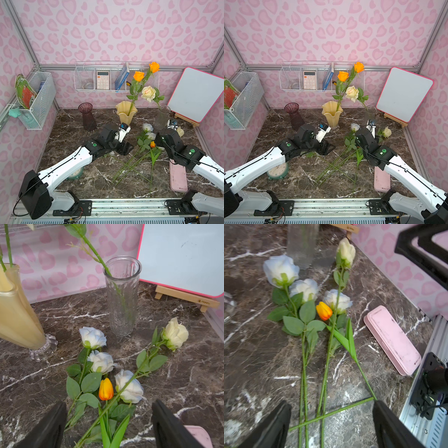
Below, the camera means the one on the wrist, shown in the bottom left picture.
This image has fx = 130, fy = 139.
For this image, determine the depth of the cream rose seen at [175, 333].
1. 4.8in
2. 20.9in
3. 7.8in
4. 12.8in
4
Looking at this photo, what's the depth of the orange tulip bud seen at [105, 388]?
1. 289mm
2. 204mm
1
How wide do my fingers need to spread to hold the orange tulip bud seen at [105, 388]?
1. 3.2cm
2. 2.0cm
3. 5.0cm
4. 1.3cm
1
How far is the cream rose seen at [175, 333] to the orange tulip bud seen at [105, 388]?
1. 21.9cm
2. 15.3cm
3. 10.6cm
1
